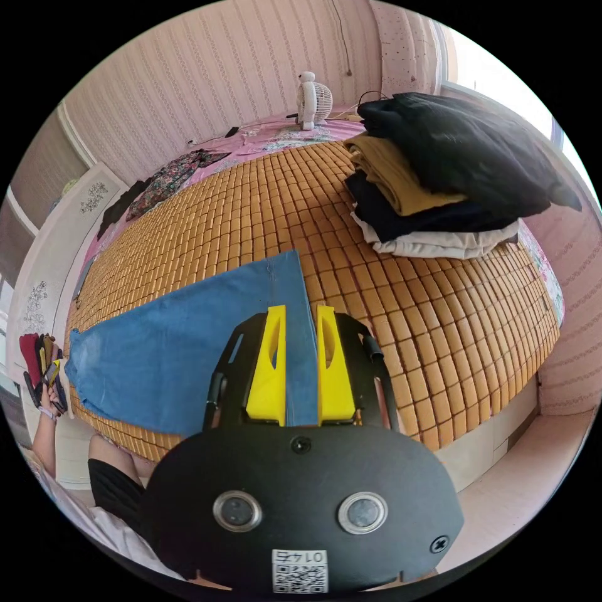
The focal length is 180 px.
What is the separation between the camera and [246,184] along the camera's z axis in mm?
365

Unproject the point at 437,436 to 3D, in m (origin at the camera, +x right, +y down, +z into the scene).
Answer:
(0.153, 0.146, 0.128)

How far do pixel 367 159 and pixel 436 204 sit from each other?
9.6 centimetres

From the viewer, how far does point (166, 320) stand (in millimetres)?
243

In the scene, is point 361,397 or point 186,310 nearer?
point 361,397

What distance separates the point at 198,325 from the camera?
0.751ft

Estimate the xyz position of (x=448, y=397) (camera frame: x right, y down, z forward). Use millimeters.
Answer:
(168, 103, 142)

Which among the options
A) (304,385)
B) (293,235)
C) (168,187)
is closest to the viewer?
(304,385)

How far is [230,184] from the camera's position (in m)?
0.382

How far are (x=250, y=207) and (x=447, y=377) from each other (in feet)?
1.410

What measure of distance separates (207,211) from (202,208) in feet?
0.113

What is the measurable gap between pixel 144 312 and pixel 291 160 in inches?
20.32

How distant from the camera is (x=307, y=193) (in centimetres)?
30.5

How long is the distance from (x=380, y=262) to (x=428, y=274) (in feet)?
0.231

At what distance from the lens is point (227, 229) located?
302 mm

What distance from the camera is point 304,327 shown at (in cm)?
20.4

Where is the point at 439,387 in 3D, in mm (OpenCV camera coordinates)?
(156, 91, 149)

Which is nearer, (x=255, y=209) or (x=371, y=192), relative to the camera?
(x=371, y=192)

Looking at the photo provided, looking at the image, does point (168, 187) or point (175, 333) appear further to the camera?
point (168, 187)

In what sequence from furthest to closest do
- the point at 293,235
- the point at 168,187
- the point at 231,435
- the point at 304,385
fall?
the point at 168,187, the point at 293,235, the point at 304,385, the point at 231,435

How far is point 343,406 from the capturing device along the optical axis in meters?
0.059

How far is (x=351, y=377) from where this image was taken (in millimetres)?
69

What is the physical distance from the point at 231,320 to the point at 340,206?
0.259m
